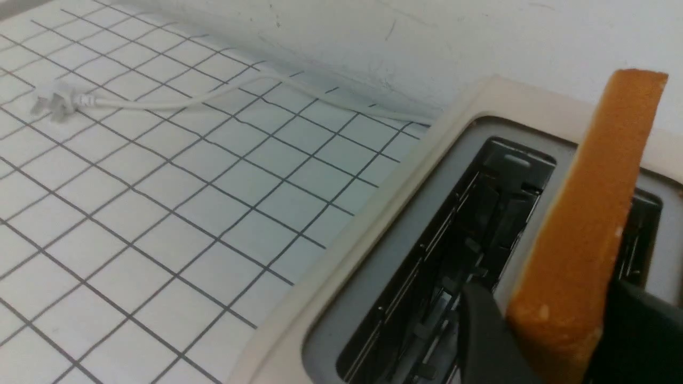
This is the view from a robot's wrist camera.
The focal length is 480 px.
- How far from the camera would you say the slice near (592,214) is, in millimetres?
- 117 mm
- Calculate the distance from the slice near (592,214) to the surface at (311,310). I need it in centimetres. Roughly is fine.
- 9 cm
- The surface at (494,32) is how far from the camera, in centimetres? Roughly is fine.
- 40 cm
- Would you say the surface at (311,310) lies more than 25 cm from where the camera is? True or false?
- False
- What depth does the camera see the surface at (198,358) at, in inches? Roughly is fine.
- 12 in
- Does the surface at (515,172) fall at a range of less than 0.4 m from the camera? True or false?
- True
